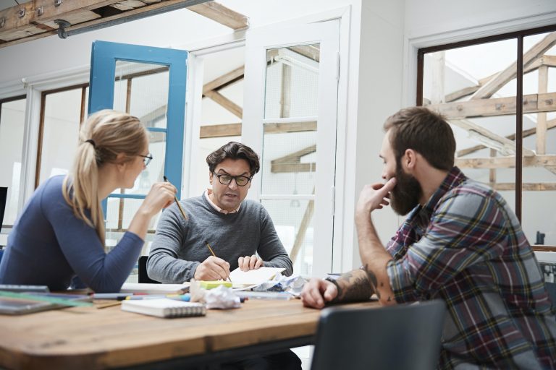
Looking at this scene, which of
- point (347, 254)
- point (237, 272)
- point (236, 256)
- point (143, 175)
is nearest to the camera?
point (237, 272)

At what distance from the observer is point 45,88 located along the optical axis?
20.3ft

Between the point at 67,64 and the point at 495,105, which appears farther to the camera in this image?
the point at 67,64

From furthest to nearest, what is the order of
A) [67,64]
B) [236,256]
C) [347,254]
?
[67,64] → [347,254] → [236,256]

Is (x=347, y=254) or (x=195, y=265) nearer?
(x=195, y=265)

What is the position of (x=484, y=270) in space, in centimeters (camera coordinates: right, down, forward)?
(55, 23, 157)

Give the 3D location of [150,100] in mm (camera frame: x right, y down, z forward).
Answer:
(-1005, -669, 4691)

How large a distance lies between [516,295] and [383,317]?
0.68m

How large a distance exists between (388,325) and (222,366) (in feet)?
4.36

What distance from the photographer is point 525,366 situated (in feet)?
4.85

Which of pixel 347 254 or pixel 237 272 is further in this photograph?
pixel 347 254

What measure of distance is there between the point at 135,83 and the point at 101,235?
10.2 feet

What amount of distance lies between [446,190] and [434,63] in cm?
363

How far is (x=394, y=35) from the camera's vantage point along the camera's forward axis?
13.6ft

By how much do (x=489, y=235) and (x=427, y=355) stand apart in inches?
18.4

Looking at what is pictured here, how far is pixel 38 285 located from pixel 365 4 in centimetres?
292

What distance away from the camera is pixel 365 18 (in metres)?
3.92

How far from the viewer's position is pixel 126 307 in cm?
140

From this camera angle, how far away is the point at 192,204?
2777 mm

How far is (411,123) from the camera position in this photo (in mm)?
1790

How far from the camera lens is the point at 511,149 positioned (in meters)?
6.54

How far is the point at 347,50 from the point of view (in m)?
3.92

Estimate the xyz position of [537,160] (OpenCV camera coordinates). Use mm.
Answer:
(2100, -202, 4824)
